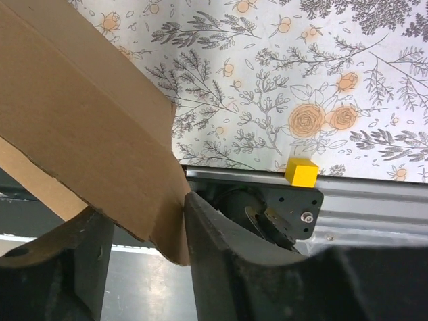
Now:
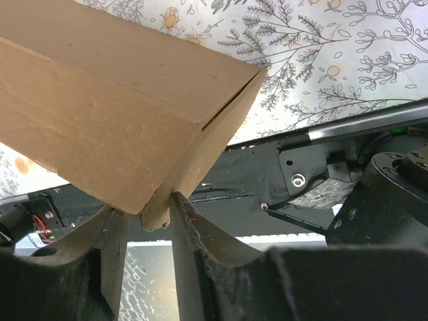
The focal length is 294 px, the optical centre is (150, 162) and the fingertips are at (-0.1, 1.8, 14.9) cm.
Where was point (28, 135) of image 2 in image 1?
[15, 120]
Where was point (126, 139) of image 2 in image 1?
[119, 154]
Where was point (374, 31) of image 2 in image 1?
[251, 115]
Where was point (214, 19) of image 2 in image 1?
[149, 46]
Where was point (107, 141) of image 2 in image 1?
[102, 152]
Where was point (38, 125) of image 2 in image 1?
[24, 110]
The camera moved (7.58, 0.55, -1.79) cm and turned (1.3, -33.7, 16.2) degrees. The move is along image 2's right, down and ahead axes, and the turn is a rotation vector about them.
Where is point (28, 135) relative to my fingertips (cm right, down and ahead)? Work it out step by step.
In image 1: (15, 120)
Lens distortion: small
Without the rotation = (15, 120) rotated by (-1.3, 33.7, -16.2) degrees = (190, 143)
Parallax in x = 190 − 28 = 162 px
Pixels from centre = 190 − 150 = 40 px
Depth = (focal length × move right − pixels from centre × move ahead) ÷ parallax = (294 × 7.58 − 40 × (-1.79)) ÷ 162 = (2228.52 − (-71.6)) ÷ 162 = 2300.12 ÷ 162 = 14.2 cm
Right of the camera = (x − centre x) × depth ÷ focal length = (28 − 150) × 14.2 ÷ 294 = -5.9 cm
Down from the camera = (y − centre y) × depth ÷ focal length = (135 − 162) × 14.2 ÷ 294 = -1.3 cm
Offset = (right, down, depth) − fingertips = (-5.9, -1.3, 14.2) − (-0.1, 1.8, 14.9) = (-5.8, -3.1, -0.7) cm
Between the fingers? no
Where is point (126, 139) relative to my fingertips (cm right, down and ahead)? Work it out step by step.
In image 1: (119, 154)
Lens distortion: small
Without the rotation = (119, 154) rotated by (-1.3, 33.7, -16.2) degrees = (301, 143)
Parallax in x = 301 − 126 = 175 px
Pixels from centre = 301 − 150 = 151 px
Depth = (focal length × move right − pixels from centre × move ahead) ÷ parallax = (294 × 7.58 − 151 × (-1.79)) ÷ 175 = (2228.52 − (-270.29)) ÷ 175 = 2498.81 ÷ 175 = 14.3 cm
Right of the camera = (x − centre x) × depth ÷ focal length = (126 − 150) × 14.3 ÷ 294 = -1.2 cm
Down from the camera = (y − centre y) × depth ÷ focal length = (139 − 162) × 14.3 ÷ 294 = -1.1 cm
Offset = (right, down, depth) − fingertips = (-1.2, -1.1, 14.3) − (-0.1, 1.8, 14.9) = (-1.1, -2.9, -0.6) cm
Between the fingers? no
